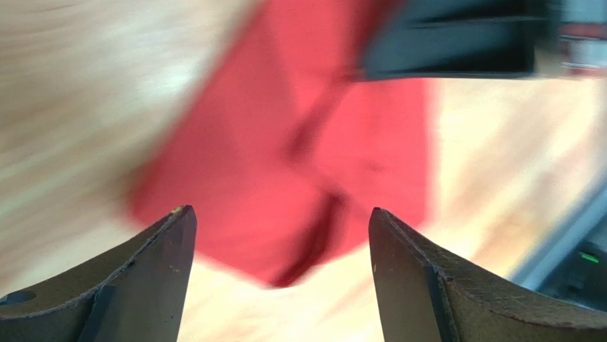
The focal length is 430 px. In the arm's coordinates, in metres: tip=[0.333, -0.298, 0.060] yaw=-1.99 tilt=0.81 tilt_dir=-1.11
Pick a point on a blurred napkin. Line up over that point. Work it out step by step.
Blurred napkin: pixel (252, 160)
Spot straight below the gripper: (222, 182)
Error right in the picture ~ 0.015 m
Error up in the picture ~ 0.008 m
Picture right, in the arm's axes = (cos(yaw), sin(yaw)) = (cos(-1.99), sin(-1.99)) = (-0.407, -0.913)
Picture up, in the arm's axes = (-sin(yaw), cos(yaw)) = (0.913, -0.407)
Move = error right * picture right + error up * picture up = 0.015 * (-0.407, -0.913) + 0.008 * (0.913, -0.407) = (0.001, -0.017) m
New position = tip + move = (0.333, -0.298) + (0.001, -0.017) = (0.334, -0.315) m
Length of the move = sqrt(0.001**2 + (-0.017)**2) = 0.017 m
Lined up already (within 0.02 m)? 0.017 < 0.02, so yes
